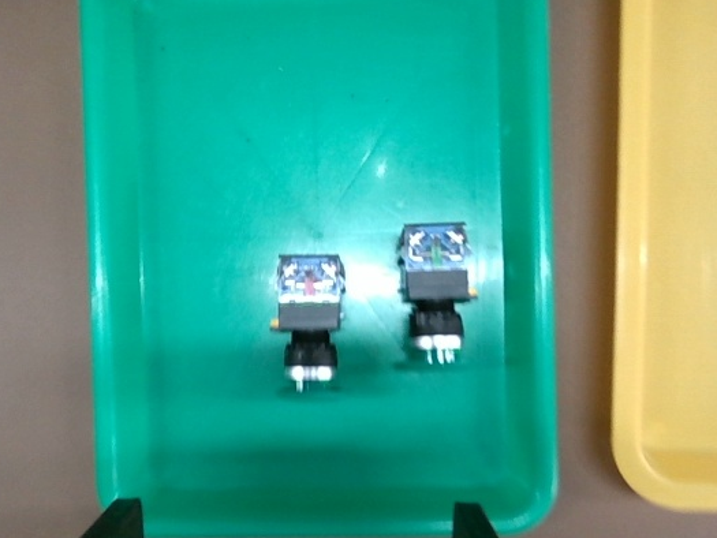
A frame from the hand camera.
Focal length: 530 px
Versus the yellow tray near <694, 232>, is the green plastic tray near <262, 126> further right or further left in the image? Left
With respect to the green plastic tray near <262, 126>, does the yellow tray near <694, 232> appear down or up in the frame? Down
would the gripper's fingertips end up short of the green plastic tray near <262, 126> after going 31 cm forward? No
